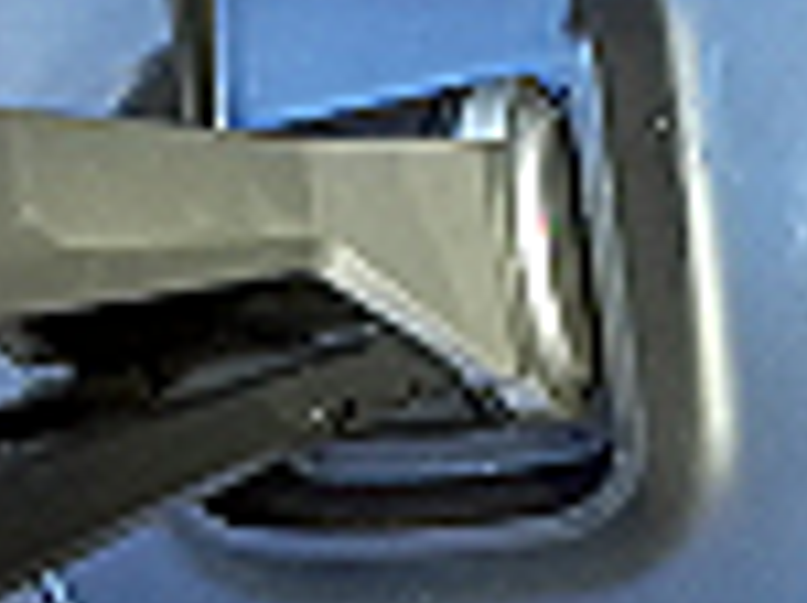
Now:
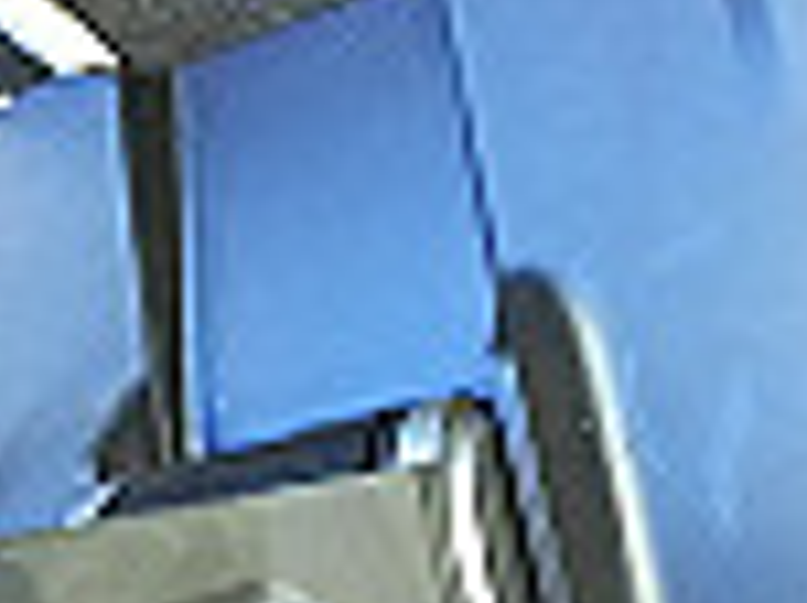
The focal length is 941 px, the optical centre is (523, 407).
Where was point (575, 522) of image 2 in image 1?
[641, 228]
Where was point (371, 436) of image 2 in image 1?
[429, 112]
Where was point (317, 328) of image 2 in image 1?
[362, 1]
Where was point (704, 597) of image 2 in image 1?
[769, 321]
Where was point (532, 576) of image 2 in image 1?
[588, 274]
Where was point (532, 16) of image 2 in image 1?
out of view
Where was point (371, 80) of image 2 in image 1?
out of view
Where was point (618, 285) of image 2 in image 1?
out of view
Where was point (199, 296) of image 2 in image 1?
out of view
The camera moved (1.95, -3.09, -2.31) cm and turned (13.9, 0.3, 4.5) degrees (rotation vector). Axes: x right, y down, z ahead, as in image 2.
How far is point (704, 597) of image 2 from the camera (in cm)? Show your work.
Same point in image 1: (769, 321)
Lens distortion: small
With the camera's turn undone = (769, 321) rotated by (-13.9, -0.3, -4.5) degrees = (766, 531)
Parallax in y = 531 - 597 = -66 px
Pixels from centre = 531 - 407 = 124 px
Depth = (focal length * move down - pixels from centre * move ahead) / parallax = (941 * (-3.09) - 124 * (-2.31)) / (-66) = (-2907.69 - (-286.44)) / (-66) = -2621.25 / (-66) = 39.7 cm
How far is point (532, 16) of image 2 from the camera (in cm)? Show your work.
Same point in image 1: out of view, so can't triangulate
Depth by eye: about 44.6 cm
